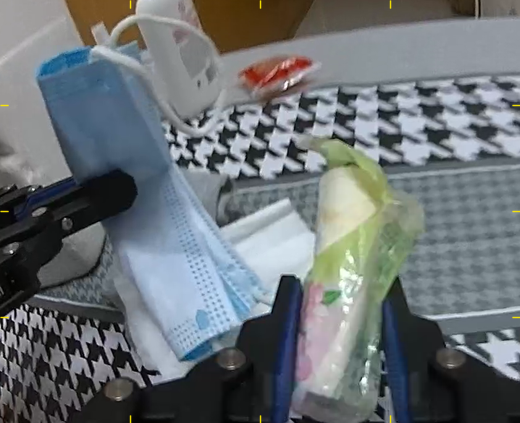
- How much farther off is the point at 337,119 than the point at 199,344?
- roughly 0.168 m
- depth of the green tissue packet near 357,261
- roughly 0.099 m
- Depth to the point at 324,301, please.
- roughly 0.097 m
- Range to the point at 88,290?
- roughly 0.259 m
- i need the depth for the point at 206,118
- roughly 0.382 m
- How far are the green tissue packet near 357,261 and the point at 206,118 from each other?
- roughly 0.314 m
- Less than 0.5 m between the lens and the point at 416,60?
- yes
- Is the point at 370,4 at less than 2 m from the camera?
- no
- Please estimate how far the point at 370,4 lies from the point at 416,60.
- roughly 2.934 m
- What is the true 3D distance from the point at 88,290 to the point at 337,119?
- roughly 0.239 m
